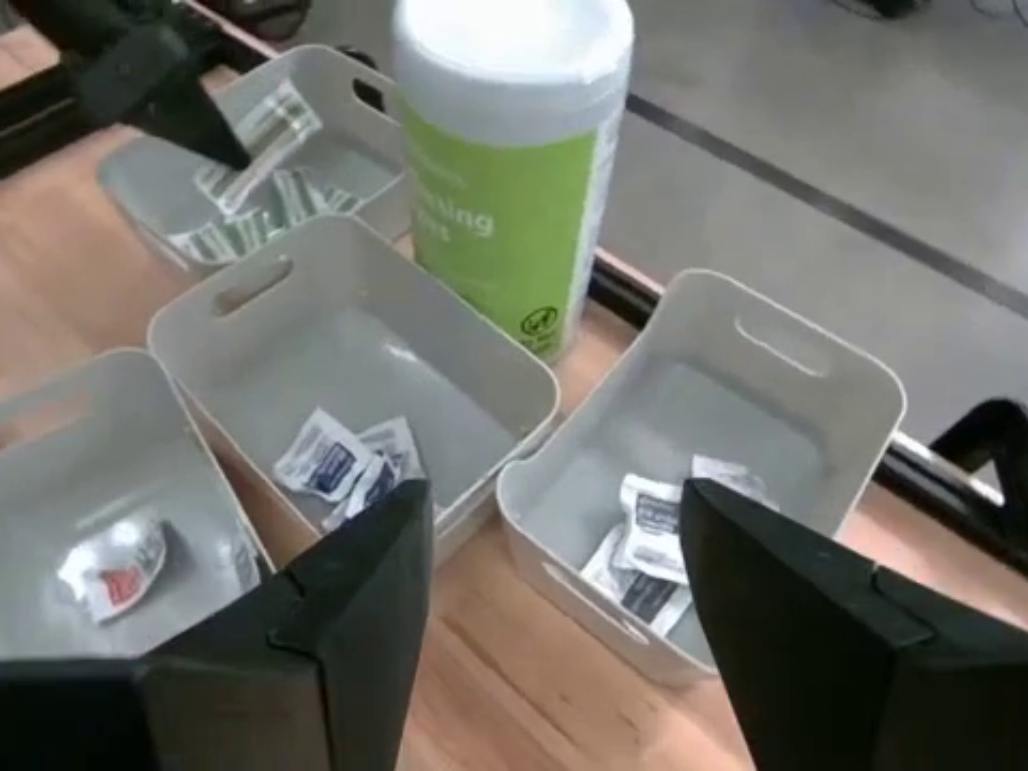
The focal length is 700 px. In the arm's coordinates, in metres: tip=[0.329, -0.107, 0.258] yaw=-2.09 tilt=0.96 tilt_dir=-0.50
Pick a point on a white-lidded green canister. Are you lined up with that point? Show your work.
White-lidded green canister: at (510, 65)
Where the gripper would land if lowered vertically: (544, 743)
Gap right in the image ≈ -0.010 m
Gap up in the image ≈ 0.217 m
Image right, in the arm's axes = (cos(yaw), sin(yaw)) = (cos(-2.09), sin(-2.09)) = (-0.496, -0.868)
Image up, in the arm's axes = (-sin(yaw), cos(yaw)) = (0.868, -0.496)
Move = gap right * image right + gap up * image up = -0.010 * (-0.496, -0.868) + 0.217 * (0.868, -0.496) = (0.193, -0.099) m
New position = tip + move = (0.329, -0.107) + (0.193, -0.099) = (0.522, -0.206) m
Distance to move = sqrt(0.193^2 + (-0.099)^2) = 0.217 m
Lined up (within 0.02 m)? 0.217 >= 0.02, so no
